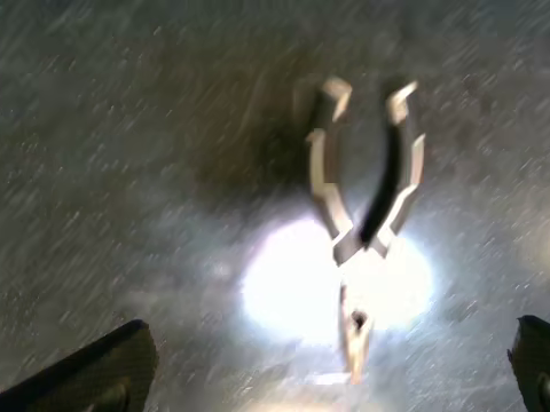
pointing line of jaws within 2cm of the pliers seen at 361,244 no
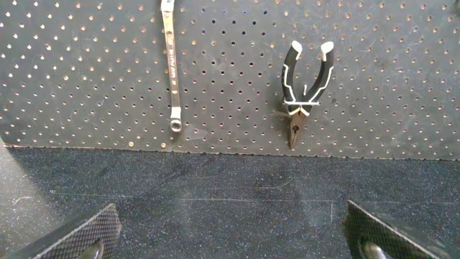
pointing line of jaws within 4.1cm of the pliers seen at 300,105 no
